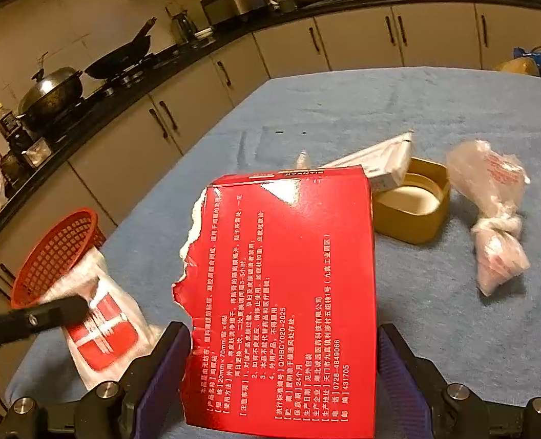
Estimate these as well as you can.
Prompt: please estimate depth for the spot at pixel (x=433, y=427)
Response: Depth: 6 centimetres.

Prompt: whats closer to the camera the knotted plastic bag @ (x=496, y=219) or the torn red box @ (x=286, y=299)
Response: The nearer one is the torn red box.

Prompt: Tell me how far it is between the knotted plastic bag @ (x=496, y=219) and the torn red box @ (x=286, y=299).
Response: It's about 16 centimetres.

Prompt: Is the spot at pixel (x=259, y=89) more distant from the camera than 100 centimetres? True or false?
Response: false

